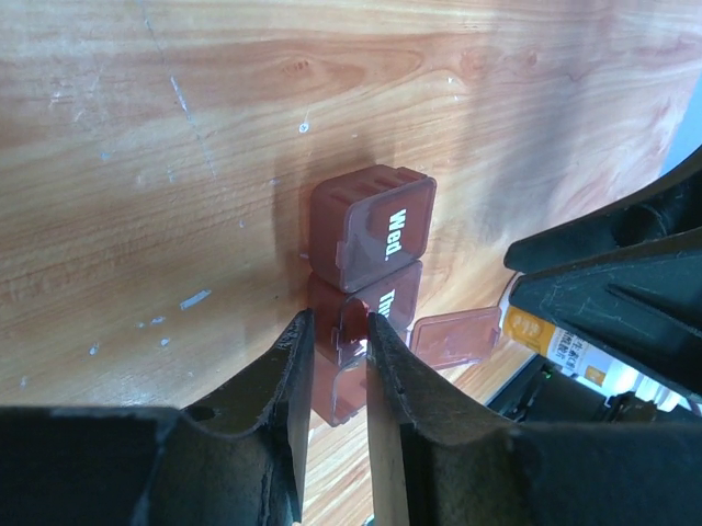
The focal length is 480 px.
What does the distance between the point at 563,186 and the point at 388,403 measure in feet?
0.893

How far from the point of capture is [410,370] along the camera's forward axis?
98mm

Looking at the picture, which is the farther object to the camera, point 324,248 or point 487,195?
point 487,195

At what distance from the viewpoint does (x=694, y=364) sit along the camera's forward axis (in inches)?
7.26

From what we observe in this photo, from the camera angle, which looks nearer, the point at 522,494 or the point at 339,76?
the point at 522,494

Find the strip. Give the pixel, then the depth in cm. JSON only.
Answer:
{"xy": [376, 225], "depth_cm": 13.1}

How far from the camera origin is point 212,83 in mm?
104

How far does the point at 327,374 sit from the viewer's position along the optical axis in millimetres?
151

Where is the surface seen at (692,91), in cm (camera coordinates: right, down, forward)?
(35.9, -18.0, 50.0)

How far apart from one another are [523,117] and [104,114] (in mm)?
192

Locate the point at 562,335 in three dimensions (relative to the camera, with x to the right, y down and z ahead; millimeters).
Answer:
(125, 43, 282)

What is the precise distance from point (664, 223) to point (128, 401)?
0.227 m

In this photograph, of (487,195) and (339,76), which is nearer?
(339,76)

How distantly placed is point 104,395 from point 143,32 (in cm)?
8.4

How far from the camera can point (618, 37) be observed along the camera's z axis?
0.276 metres

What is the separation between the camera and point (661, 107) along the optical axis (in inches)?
16.76

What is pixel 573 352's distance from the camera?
0.280 meters

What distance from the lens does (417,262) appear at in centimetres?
15.4
